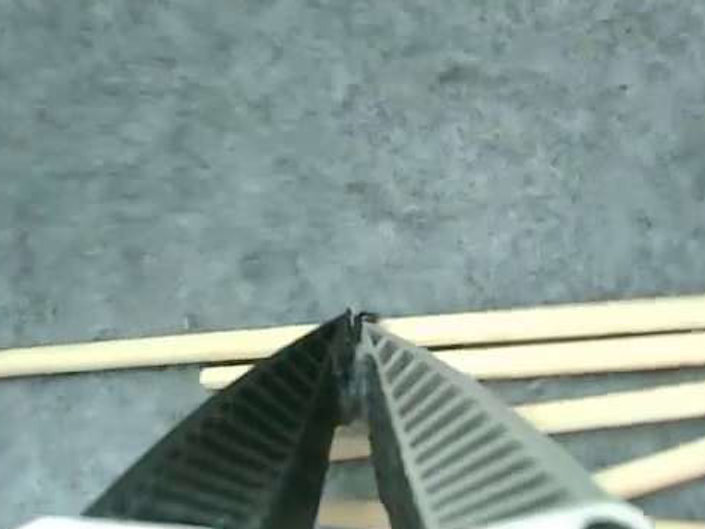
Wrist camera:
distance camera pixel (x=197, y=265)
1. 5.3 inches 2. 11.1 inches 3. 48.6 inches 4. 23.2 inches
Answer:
1. 5.3 inches
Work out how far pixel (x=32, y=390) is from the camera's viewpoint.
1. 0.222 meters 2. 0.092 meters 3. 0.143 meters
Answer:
3. 0.143 meters
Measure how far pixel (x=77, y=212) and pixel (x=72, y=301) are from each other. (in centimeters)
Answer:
1.8 centimeters
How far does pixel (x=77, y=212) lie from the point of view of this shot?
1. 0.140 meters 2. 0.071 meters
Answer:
1. 0.140 meters
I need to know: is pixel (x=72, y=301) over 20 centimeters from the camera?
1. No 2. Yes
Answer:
1. No
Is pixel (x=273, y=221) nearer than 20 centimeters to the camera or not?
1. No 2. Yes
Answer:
2. Yes
